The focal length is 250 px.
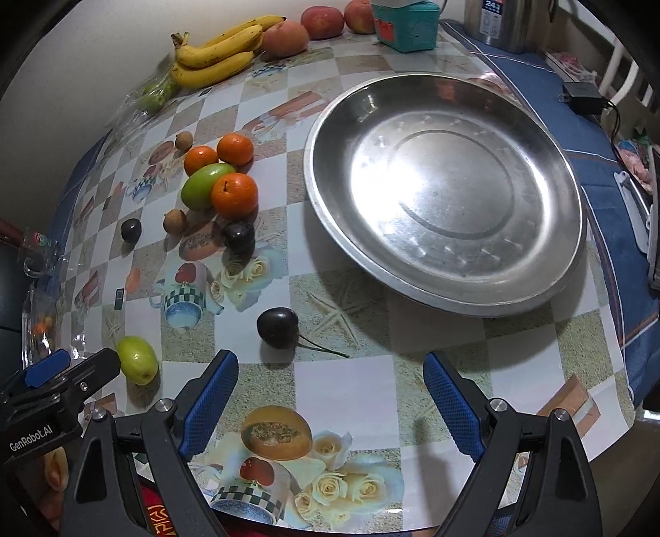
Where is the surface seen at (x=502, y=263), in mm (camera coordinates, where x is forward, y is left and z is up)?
(154, -128, 15)

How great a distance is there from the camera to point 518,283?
140 mm

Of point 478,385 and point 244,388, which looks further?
point 244,388

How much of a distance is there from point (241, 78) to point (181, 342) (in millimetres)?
376

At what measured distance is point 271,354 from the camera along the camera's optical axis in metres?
0.17

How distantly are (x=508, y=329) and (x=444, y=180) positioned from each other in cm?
12.5

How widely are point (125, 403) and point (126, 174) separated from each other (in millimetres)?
344

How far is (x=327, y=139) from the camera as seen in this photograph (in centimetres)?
18.0

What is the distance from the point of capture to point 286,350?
6.71 inches

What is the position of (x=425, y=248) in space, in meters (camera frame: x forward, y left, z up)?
(0.169, -0.068, 0.025)

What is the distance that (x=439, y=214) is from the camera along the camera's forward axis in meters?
0.17

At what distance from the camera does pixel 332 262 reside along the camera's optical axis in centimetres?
18.0

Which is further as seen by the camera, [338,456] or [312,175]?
[312,175]

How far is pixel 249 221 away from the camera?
0.20 metres

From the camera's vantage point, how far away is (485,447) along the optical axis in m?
0.05

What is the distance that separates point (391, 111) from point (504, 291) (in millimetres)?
191

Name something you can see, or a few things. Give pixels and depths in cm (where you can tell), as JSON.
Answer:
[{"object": "large steel tray", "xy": [447, 289]}, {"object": "stem", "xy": [319, 346], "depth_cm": 16.6}, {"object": "black adapter", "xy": [582, 96]}]
